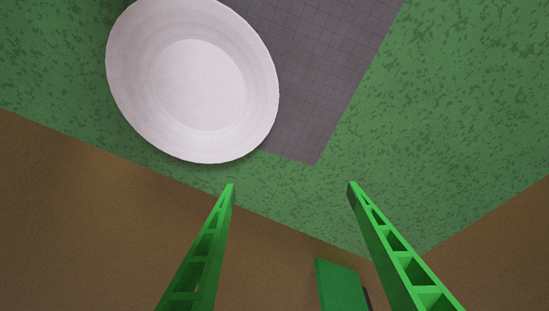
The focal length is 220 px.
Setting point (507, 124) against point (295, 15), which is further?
point (507, 124)

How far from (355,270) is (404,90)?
1.966 meters

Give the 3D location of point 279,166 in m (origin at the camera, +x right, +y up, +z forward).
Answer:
(0.009, -0.019, 0.393)

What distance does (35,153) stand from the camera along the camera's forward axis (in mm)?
1300

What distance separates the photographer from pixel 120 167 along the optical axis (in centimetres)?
134.3

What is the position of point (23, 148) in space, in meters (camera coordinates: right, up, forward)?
(-1.427, 0.041, 1.282)

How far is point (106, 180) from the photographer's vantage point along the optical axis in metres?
1.397

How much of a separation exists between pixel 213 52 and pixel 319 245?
66.99 inches

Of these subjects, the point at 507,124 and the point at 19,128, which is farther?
the point at 19,128

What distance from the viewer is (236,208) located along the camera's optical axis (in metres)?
1.511

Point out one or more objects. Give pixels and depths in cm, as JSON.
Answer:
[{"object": "plate", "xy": [192, 77], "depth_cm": 30.9}]

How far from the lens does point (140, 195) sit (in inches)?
57.44

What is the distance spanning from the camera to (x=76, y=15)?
0.278 metres

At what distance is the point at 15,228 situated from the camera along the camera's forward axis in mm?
1650

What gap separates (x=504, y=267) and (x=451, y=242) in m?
0.675

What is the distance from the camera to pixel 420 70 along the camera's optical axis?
11.95 inches

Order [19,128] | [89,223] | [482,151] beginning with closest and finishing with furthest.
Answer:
[482,151]
[19,128]
[89,223]

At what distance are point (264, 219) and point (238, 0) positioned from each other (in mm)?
1453
